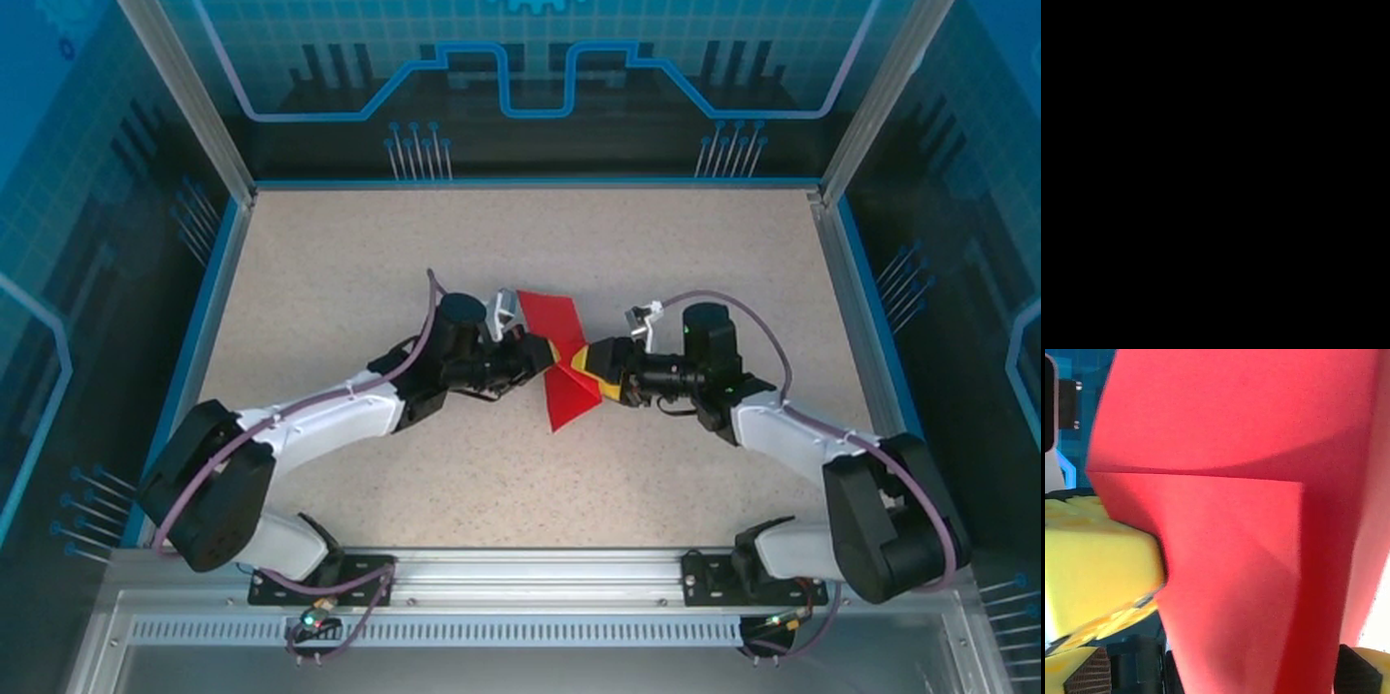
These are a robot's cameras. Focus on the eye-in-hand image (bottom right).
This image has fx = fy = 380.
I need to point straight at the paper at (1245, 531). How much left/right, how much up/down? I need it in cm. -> right by 0.5 / up by 2.9
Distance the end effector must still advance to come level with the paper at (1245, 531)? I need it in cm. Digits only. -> 1.5
